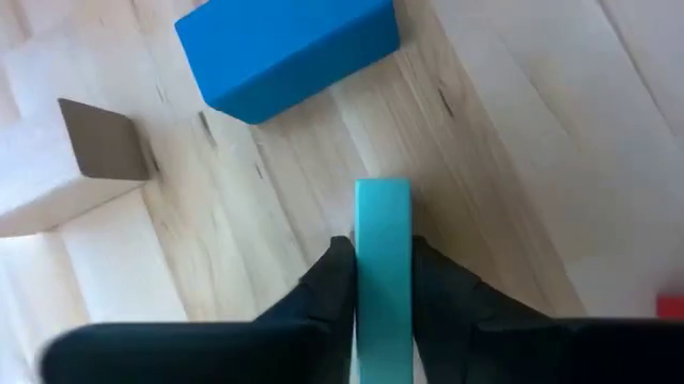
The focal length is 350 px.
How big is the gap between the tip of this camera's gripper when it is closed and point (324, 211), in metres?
0.025

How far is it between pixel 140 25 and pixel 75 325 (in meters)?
0.128

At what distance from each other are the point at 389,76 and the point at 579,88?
0.194 ft

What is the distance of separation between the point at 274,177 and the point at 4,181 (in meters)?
0.090

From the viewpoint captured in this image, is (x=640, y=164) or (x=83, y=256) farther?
(x=83, y=256)

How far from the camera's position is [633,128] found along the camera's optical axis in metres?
0.102

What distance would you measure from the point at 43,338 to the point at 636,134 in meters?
0.234

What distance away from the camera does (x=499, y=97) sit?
111 millimetres

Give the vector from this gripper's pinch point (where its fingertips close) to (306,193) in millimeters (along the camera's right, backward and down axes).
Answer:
(-24, -14, -20)

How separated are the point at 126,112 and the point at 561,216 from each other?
165 mm

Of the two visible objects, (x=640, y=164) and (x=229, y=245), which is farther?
(x=229, y=245)

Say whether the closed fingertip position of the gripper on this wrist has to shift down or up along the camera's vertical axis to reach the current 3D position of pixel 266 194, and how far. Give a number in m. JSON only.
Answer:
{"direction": "up", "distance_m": 0.019}

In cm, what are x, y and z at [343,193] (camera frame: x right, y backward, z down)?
(-0.1, -12.1, -0.1)

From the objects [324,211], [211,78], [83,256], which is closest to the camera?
[211,78]

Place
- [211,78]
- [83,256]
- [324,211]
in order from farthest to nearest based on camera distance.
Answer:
[83,256] → [324,211] → [211,78]

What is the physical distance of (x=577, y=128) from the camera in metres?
0.106

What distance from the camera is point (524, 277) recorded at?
108 mm

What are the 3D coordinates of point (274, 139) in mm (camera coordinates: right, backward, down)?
(-26, -127, -21)

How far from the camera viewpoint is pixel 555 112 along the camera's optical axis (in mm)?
107

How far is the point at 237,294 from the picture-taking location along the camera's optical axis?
12.8 centimetres

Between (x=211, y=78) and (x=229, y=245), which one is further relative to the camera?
(x=229, y=245)

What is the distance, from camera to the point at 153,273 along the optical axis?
136 mm

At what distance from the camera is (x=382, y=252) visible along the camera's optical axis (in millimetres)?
87

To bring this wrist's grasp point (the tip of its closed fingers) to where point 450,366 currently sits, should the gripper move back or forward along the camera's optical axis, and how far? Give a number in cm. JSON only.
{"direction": "back", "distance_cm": 4.3}

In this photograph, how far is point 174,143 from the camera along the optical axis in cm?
13.5

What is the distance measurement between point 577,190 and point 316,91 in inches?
3.53

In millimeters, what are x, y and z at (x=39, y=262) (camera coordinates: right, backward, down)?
(-132, -148, 29)
